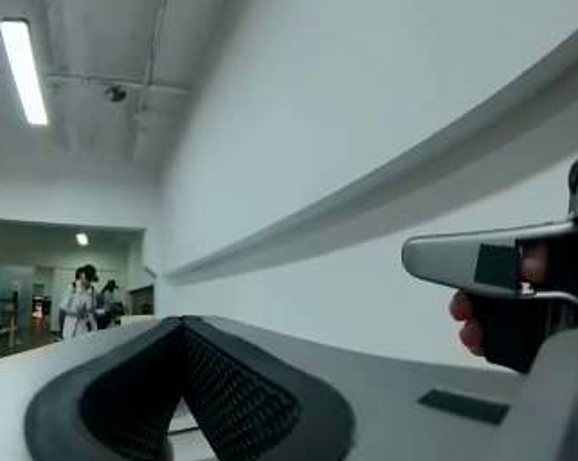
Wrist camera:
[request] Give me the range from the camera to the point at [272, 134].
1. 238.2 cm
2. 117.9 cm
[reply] 2. 117.9 cm
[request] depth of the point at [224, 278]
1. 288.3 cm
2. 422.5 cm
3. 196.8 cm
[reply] 3. 196.8 cm
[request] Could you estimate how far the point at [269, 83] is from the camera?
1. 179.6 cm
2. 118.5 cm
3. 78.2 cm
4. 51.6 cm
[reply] 2. 118.5 cm
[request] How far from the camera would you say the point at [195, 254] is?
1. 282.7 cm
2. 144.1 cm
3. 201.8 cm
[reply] 3. 201.8 cm
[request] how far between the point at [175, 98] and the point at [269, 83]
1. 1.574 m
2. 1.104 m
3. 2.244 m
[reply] 1. 1.574 m
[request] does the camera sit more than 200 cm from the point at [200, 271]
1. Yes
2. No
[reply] 1. Yes
